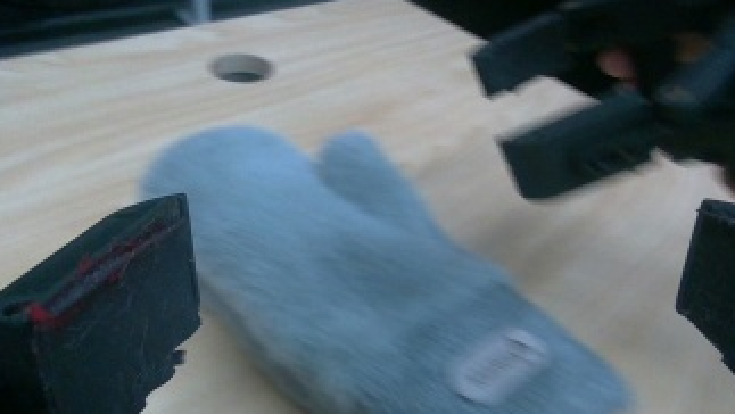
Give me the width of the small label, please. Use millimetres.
around 18 mm

